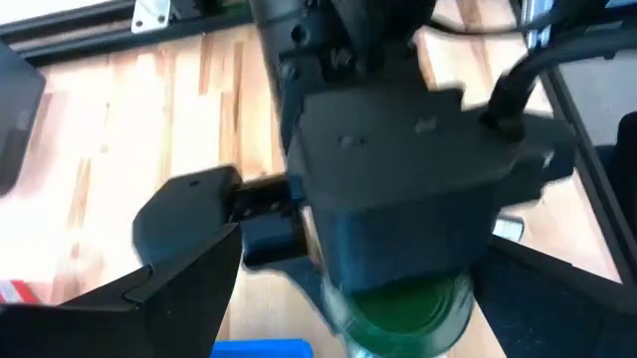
Estimate the distance from the camera to the spot at [514, 76].
(1) 82 millimetres (2) 41 millimetres (3) 20 millimetres

1

Estimate how far from the lens the spot at [303, 22] is.
(1) 249 millimetres (2) 526 millimetres (3) 118 millimetres

3

Kindly provide the distance between the spot at [210, 62] and the spot at [228, 193].
(1) 316 millimetres (2) 180 millimetres

1

What is the distance between the camera and the spot at [268, 221]?
(1) 131 millimetres (2) 90 millimetres (3) 190 millimetres

1

Please tell me the depth of the spot at [524, 122] as seen from the camera.
(1) 730 millimetres (2) 348 millimetres (3) 166 millimetres (4) 79 millimetres

4

need distance the spot at [514, 76] to the spot at [524, 122]
A rough figure will do.

13 millimetres

The spot at [210, 62] or the spot at [444, 100]: which one is nearer the camera?
(1) the spot at [444, 100] (2) the spot at [210, 62]

1

